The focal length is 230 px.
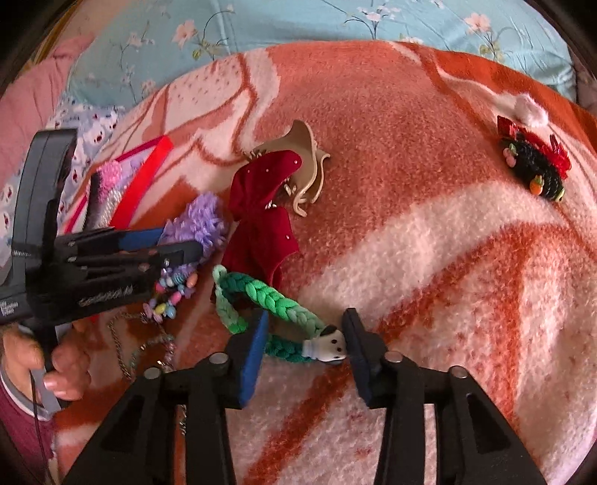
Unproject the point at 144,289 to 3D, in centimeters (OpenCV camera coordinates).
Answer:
(-9.0, 1.9, 10.7)

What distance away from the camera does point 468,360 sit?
84mm

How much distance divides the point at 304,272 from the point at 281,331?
0.039 metres

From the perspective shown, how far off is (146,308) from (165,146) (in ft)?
0.821

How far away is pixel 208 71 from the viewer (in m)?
0.306

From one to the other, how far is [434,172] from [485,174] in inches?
1.86

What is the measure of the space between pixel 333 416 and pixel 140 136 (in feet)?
1.777

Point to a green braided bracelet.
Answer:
(272, 298)

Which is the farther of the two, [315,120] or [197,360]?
[315,120]

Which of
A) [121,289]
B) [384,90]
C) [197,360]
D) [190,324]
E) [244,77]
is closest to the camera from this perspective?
[121,289]

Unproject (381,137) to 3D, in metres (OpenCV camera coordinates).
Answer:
(0.073, -0.109, 0.184)

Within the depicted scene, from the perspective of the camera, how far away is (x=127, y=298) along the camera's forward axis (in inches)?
3.83

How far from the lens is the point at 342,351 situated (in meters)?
0.099

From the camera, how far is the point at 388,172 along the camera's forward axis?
0.534ft

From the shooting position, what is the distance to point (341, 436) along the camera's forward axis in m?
0.080

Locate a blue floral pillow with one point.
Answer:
[298, 22]

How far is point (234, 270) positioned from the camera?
143 mm

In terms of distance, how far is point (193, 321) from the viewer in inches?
5.97

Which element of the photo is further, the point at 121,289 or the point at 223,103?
the point at 223,103
